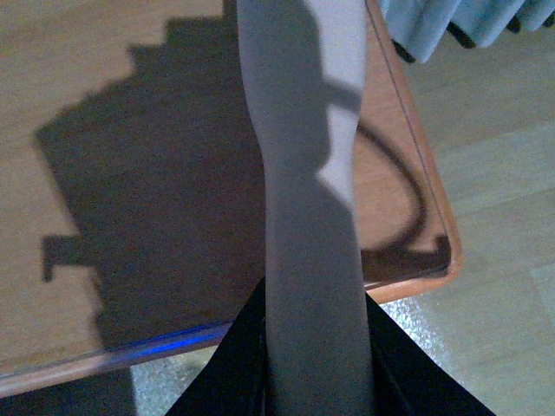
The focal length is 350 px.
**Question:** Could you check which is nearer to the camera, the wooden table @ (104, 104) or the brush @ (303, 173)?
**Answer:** It looks like the brush is nearer.

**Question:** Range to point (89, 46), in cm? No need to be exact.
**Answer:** 17 centimeters, roughly.

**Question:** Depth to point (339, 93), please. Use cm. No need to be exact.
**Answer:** Around 9 centimeters.

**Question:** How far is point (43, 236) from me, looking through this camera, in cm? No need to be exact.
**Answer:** Somewhere near 15 centimeters.

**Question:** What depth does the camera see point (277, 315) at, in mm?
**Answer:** Close to 74 millimeters.

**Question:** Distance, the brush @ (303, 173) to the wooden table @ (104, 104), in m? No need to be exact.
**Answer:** approx 0.12 meters

